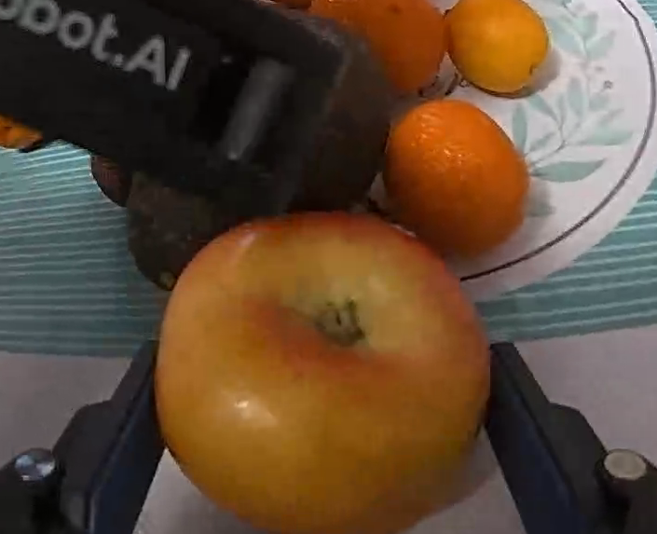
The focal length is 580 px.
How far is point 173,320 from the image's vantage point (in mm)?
101

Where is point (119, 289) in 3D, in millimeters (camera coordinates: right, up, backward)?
(-65, -8, -170)

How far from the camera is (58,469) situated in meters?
0.076

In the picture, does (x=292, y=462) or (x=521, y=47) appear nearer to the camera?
(x=292, y=462)

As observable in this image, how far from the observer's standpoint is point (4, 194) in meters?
0.204

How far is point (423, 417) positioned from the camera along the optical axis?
90mm

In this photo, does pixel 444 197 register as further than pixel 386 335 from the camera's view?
Yes

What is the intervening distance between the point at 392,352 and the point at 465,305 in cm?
2.0

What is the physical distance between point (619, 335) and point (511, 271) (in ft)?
0.111

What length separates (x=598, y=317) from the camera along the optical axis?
0.135m

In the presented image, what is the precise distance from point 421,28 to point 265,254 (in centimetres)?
9.6

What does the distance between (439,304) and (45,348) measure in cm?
12.9

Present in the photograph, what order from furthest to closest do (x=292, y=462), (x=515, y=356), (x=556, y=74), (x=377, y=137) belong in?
(x=556, y=74) > (x=377, y=137) > (x=515, y=356) > (x=292, y=462)

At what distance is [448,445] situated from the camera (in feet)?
0.304

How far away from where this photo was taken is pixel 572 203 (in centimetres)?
15.2

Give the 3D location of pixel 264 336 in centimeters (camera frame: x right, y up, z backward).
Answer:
(-1.0, -1.1, -9.1)

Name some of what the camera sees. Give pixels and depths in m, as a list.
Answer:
- red-yellow apple (322, 381): 0.087 m

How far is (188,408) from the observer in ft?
0.298
